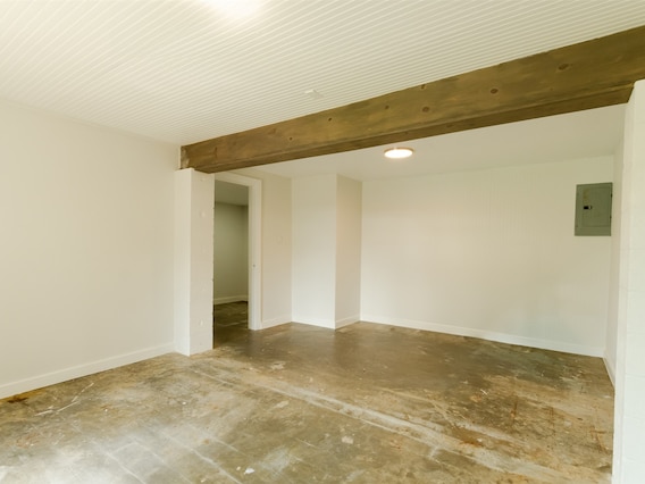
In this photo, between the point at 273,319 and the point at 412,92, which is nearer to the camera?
the point at 412,92

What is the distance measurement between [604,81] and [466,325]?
12.8 ft

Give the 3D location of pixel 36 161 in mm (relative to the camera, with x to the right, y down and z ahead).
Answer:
(-2565, -718, 2981)

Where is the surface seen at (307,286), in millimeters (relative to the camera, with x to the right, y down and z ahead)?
(-260, 746, 5595)

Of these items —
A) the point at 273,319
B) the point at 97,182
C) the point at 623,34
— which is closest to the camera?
the point at 623,34

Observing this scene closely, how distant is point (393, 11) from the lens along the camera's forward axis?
163cm

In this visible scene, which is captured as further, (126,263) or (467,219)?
(467,219)

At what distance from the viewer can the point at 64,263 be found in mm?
3153

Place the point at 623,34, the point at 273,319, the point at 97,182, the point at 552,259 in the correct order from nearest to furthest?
the point at 623,34, the point at 97,182, the point at 552,259, the point at 273,319

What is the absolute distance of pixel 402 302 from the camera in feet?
18.2

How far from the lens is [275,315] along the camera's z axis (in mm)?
5447

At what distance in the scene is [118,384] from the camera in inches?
123

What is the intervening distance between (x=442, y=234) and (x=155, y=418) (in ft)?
14.4

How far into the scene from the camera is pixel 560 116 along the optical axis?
2.83 metres

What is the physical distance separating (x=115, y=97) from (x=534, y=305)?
527cm

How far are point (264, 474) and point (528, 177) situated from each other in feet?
15.2

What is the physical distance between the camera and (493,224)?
15.9ft

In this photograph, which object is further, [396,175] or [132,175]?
[396,175]

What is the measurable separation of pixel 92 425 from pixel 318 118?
294 cm

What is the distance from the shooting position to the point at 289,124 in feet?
10.1

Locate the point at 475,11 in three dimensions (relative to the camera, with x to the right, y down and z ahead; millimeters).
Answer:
(735, -1108, 1632)

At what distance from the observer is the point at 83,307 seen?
10.8ft

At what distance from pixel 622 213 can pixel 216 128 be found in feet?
10.8
